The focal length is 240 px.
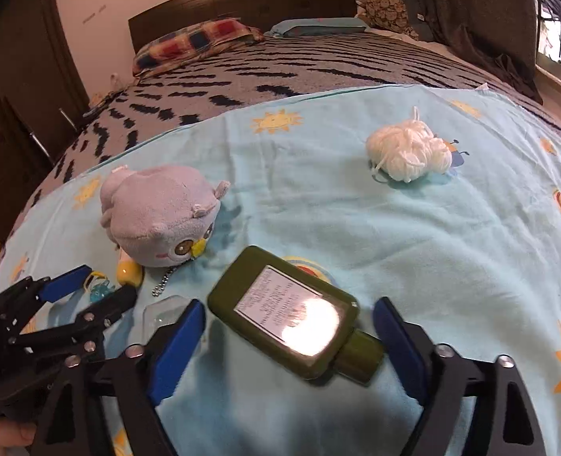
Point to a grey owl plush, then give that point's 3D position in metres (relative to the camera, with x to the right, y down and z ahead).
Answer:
(161,216), at (-0.066, -0.007, 0.124)

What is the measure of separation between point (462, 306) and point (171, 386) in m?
0.134

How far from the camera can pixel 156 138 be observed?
0.321 meters

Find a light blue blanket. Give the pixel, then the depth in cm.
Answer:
[466, 255], 10.9 cm

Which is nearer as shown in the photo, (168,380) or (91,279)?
(168,380)

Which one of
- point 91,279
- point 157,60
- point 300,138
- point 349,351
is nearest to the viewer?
point 349,351

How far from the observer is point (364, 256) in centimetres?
12.8

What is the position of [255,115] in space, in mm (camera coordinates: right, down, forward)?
(-32, -141, 281)

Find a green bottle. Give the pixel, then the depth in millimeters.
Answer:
(284, 318), 95 millimeters

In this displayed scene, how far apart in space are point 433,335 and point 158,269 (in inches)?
6.83

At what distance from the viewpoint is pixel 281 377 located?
9.7 cm

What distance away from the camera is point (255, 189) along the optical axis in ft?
0.604

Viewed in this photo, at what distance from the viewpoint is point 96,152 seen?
396mm

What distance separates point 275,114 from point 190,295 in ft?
0.753

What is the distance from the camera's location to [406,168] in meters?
0.140

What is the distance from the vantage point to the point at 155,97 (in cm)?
62.2

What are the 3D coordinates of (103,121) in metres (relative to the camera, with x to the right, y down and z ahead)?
(-0.630, -0.387, 0.632)

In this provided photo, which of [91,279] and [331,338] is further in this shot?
[91,279]

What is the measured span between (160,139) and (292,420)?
0.366m

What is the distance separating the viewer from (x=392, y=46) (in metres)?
0.687

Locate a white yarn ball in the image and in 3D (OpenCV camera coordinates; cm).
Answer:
(408, 150), at (8.3, -5.2, 13.8)
